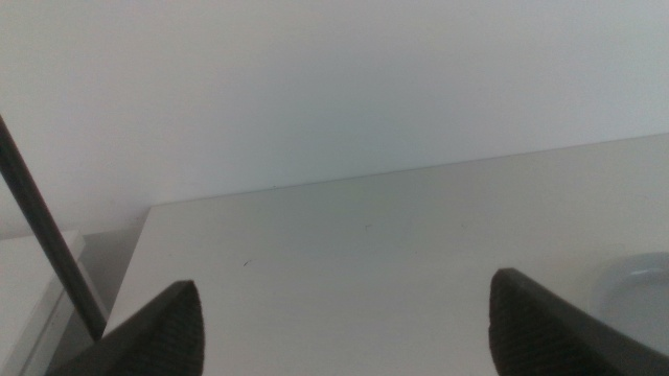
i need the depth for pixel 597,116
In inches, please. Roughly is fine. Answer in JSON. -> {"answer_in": 26}
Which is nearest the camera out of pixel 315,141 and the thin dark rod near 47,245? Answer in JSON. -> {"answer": "thin dark rod near 47,245"}
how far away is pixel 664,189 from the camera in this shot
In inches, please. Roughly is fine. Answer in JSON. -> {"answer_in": 24}
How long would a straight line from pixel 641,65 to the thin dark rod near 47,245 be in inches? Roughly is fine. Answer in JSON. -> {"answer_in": 29}
